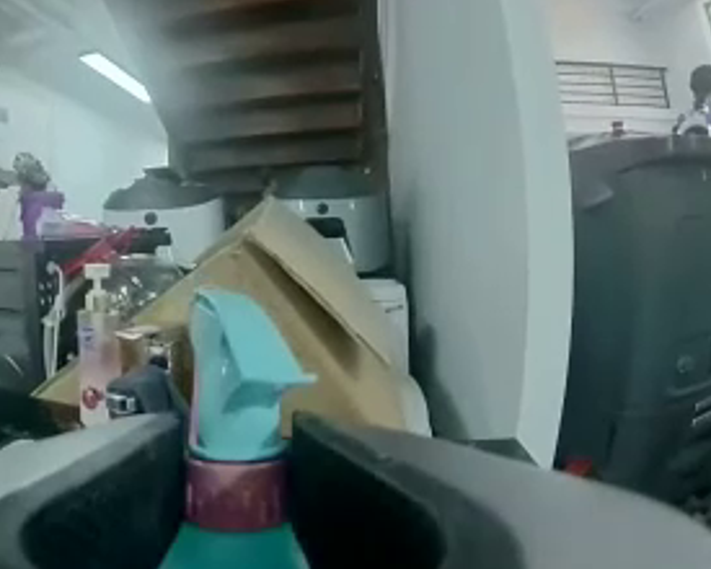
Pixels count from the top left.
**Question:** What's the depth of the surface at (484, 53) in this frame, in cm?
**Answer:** Around 79.7 cm.

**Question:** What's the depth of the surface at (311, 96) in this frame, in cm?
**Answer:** Around 200.1 cm.

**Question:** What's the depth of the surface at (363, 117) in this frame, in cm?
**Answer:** Around 215.4 cm.

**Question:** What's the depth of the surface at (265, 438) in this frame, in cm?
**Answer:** Around 9.9 cm.

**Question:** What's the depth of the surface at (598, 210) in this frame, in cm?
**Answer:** Around 84.7 cm.

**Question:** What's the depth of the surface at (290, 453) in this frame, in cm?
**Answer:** Around 10.4 cm.

